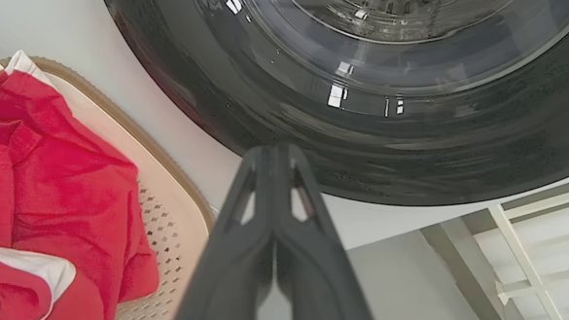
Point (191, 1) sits 33.6 cm from the camera.
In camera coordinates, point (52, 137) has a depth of 42.4 cm.
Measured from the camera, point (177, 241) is 49.8 cm away.
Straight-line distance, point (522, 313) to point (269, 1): 155.4 cm.
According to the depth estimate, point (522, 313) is 158.0 cm from the camera.
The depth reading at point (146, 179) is 48.4 cm.
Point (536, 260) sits 144.2 cm from the camera.
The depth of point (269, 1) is 36.8 cm.
